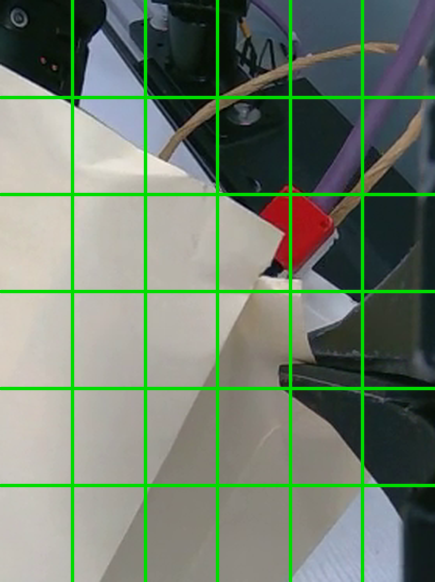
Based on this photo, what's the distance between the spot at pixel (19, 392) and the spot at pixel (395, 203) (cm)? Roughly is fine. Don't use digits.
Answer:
forty-three centimetres
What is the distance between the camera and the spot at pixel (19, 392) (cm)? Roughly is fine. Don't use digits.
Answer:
thirteen centimetres
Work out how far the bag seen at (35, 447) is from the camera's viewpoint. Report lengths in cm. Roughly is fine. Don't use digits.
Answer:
thirteen centimetres
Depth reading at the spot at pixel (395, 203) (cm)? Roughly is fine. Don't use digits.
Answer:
fifty centimetres
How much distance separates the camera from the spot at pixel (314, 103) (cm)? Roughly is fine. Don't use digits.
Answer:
fifty-eight centimetres
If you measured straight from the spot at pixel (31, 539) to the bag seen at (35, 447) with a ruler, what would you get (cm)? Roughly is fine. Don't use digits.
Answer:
two centimetres
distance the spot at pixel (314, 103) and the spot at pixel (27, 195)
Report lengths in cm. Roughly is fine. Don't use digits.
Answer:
forty-nine centimetres
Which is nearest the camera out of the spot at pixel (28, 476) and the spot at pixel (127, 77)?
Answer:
the spot at pixel (28, 476)
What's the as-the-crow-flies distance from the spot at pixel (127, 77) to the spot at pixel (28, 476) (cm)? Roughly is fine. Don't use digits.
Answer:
fifty-two centimetres
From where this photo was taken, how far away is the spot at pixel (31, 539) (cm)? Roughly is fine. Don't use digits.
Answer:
thirteen centimetres
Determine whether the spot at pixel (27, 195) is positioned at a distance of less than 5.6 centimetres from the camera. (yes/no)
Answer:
no
